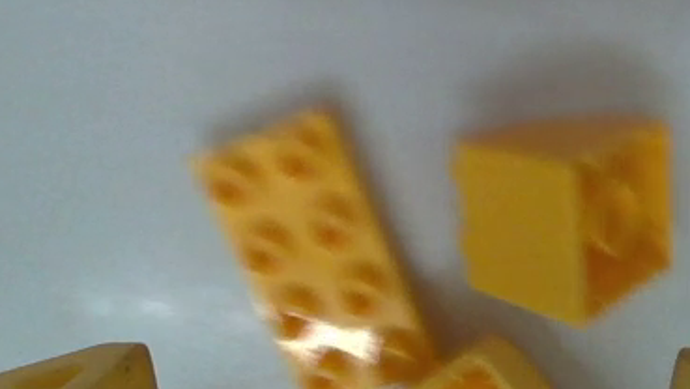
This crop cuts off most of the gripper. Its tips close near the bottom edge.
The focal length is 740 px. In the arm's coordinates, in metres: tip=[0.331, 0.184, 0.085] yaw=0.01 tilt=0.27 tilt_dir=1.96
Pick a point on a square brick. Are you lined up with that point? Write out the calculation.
Square brick: at (567, 214)
Where the gripper would land: (445, 207)
Gap right in the image ≈ 0.023 m
Gap up in the image ≈ 0.010 m
Image right, in the arm's axes = (cos(yaw), sin(yaw)) = (cos(0.01), sin(0.01)) = (1.000, 0.010)
Image up, in the arm's axes = (-sin(yaw), cos(yaw)) = (-0.010, 1.000)
Move = gap right * image right + gap up * image up = 0.023 * (1.000, 0.010) + 0.010 * (-0.010, 1.000) = (0.023, 0.010) m
New position = tip + move = (0.331, 0.184) + (0.023, 0.010) = (0.354, 0.194) m
Length of the move = sqrt(0.023^2 + 0.010^2) = 0.025 m
Lined up (within 0.02 m)? 0.025 >= 0.02, so no
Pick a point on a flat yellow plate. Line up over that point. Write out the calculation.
Flat yellow plate: at (315, 251)
Where the gripper would land: (445, 207)
Gap right in the image ≈ -0.027 m
Gap up in the image ≈ -0.008 m
Image right, in the arm's axes = (cos(yaw), sin(yaw)) = (cos(0.01), sin(0.01)) = (1.000, 0.010)
Image up, in the arm's axes = (-sin(yaw), cos(yaw)) = (-0.010, 1.000)
Move = gap right * image right + gap up * image up = -0.027 * (1.000, 0.010) + (-0.008) * (-0.010, 1.000) = (-0.027, -0.008) m
New position = tip + move = (0.331, 0.184) + (-0.027, -0.008) = (0.304, 0.176) m
Length of the move = sqrt((-0.027)^2 + (-0.008)^2) = 0.028 m
Lined up to begin with (within 0.02 m)? 0.028 >= 0.02, so no
